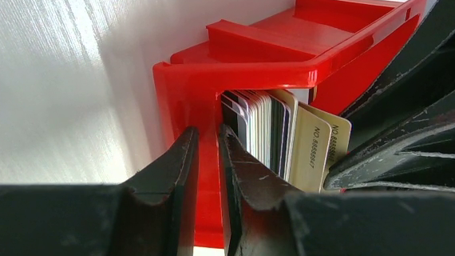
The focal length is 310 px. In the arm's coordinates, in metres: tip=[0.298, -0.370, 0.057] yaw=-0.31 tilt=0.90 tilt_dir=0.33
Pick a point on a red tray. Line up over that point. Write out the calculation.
Red tray: pixel (296, 48)
Where the gripper would land: (208, 132)
Gap right in the image ≈ 0.036 m
Gap up in the image ≈ 0.039 m
Image right, in the arm's axes = (cos(yaw), sin(yaw)) = (cos(-0.31), sin(-0.31)) = (0.952, -0.305)
Image up, in the arm's axes = (-sin(yaw), cos(yaw)) = (0.305, 0.952)
Move = gap right × image right + gap up × image up = 0.036 × (0.952, -0.305) + 0.039 × (0.305, 0.952) = (0.046, 0.026) m
Target = tip + move = (0.298, -0.370) + (0.046, 0.026) = (0.344, -0.344) m
Distance to move = √(0.046² + 0.026²) = 0.053 m
Lined up to begin with (within 0.02 m)? 0.053 ≥ 0.02, so no
